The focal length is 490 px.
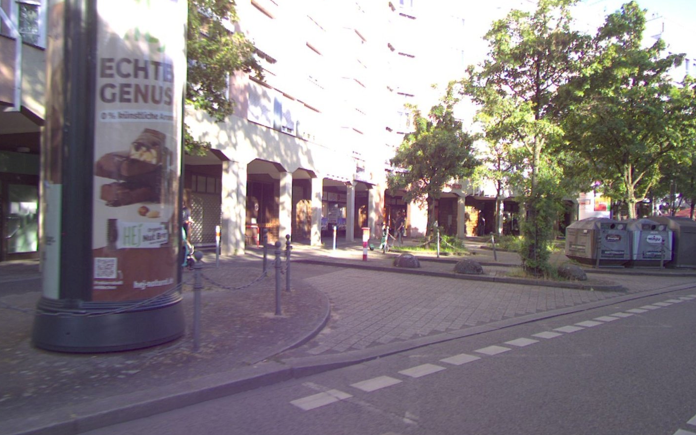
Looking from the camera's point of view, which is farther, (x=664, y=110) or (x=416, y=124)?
(x=416, y=124)

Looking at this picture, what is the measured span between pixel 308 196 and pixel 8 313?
2182 centimetres

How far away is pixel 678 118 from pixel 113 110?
64.1ft

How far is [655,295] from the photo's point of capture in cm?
1133

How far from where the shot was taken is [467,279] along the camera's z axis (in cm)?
1243

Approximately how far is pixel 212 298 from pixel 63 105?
3.92 metres

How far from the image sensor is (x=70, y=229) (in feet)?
15.6

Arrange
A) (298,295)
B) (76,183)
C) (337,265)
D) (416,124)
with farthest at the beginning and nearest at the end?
(416,124) > (337,265) > (298,295) > (76,183)

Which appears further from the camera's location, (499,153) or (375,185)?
(499,153)

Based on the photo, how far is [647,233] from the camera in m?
17.4

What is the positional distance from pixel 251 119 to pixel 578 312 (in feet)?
41.0

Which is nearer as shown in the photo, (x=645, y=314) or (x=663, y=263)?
(x=645, y=314)

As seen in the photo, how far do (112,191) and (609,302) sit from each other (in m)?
9.41

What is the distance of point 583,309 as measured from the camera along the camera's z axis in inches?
364

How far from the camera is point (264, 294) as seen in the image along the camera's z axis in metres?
8.35

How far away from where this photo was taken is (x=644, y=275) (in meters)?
15.2

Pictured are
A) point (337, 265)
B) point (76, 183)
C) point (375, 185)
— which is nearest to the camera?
point (76, 183)

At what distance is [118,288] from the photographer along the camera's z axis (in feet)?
16.0

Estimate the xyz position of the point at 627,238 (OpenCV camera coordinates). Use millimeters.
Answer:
(9310, 690, 17152)

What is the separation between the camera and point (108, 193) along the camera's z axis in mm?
4812

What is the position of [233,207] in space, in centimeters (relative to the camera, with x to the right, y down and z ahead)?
(-398, -33, 1660)

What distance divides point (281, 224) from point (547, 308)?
12882 mm

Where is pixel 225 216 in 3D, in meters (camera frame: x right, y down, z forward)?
(-4.23, -0.03, 16.39)
